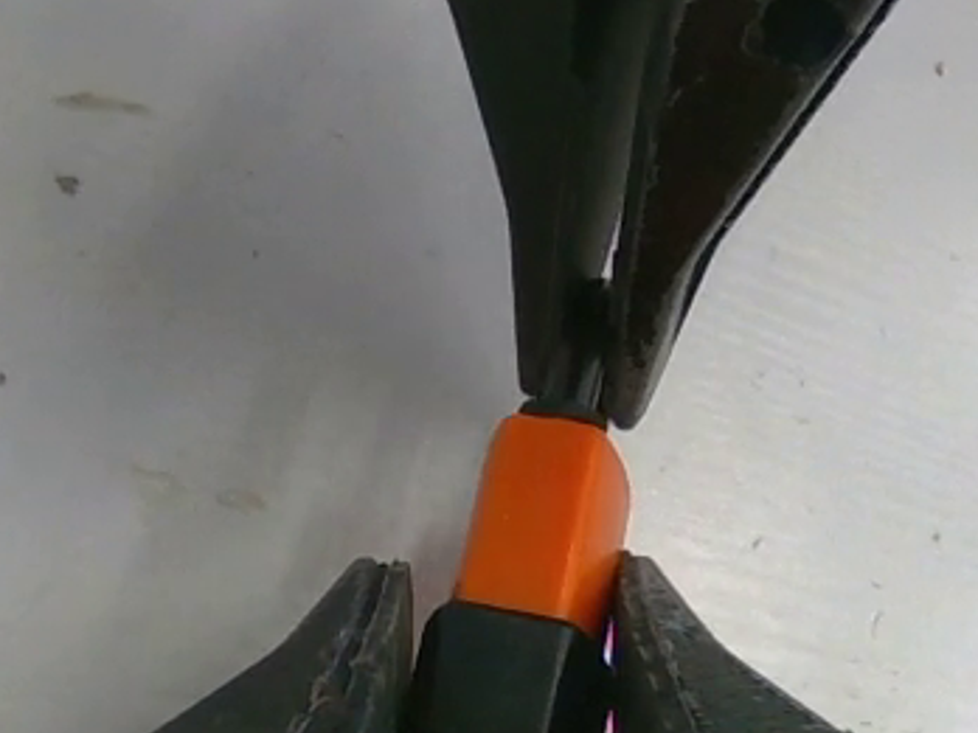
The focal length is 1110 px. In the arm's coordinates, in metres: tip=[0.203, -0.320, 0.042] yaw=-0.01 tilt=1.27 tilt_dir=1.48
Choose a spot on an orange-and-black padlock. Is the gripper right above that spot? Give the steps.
Orange-and-black padlock: at (546, 512)
Going straight down, the gripper lands at: (513, 585)
Gap right in the picture ≈ -0.002 m
Gap up in the picture ≈ 0.003 m
Picture right, in the arm's axes = (cos(yaw), sin(yaw)) = (cos(-0.01), sin(-0.01)) = (1.000, -0.010)
Picture up, in the arm's axes = (-sin(yaw), cos(yaw)) = (0.010, 1.000)
Move = gap right × picture right + gap up × picture up = -0.002 × (1.000, -0.010) + 0.003 × (0.010, 1.000) = (-0.002, 0.003) m
Target = tip + move = (0.203, -0.320) + (-0.002, 0.003) = (0.201, -0.317) m
Distance to move = √((-0.002)² + 0.003²) = 0.004 m
Lined up (within 0.02 m)? 0.004 < 0.02, so yes
